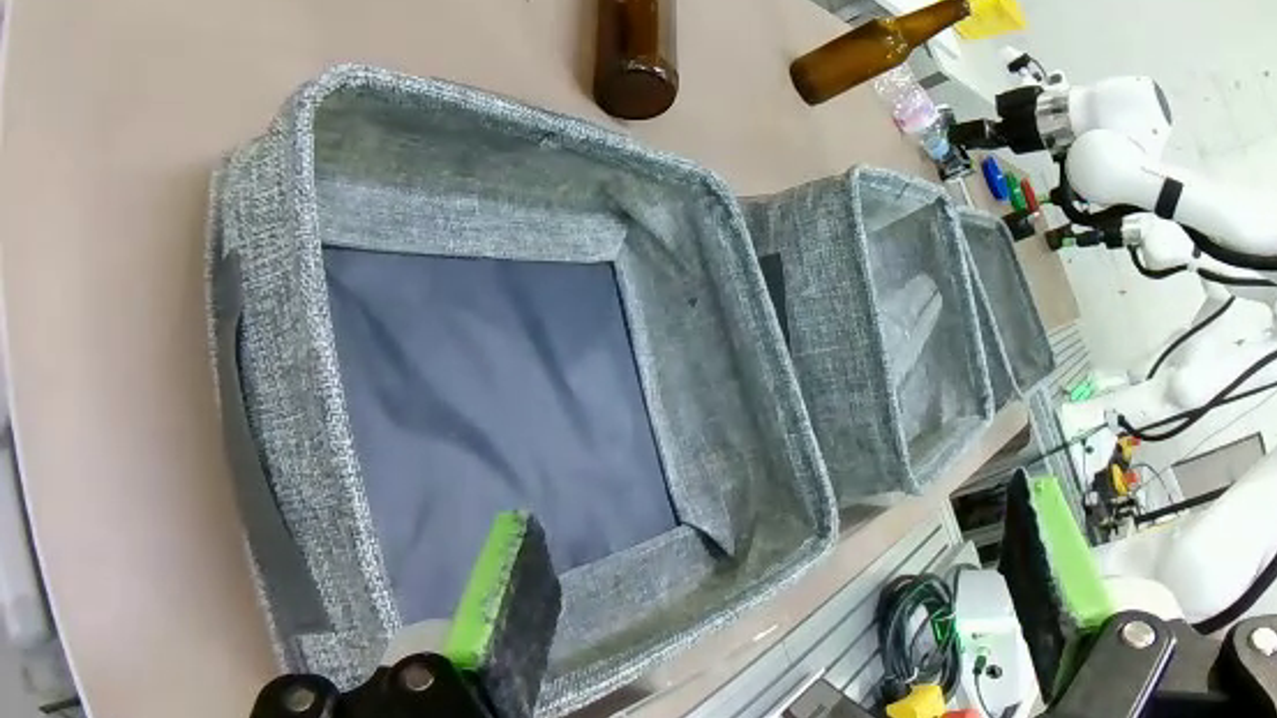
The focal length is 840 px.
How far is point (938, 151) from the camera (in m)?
1.209
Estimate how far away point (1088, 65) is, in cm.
325.7
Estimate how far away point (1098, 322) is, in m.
3.176
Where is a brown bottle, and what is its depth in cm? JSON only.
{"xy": [880, 42], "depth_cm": 79.1}
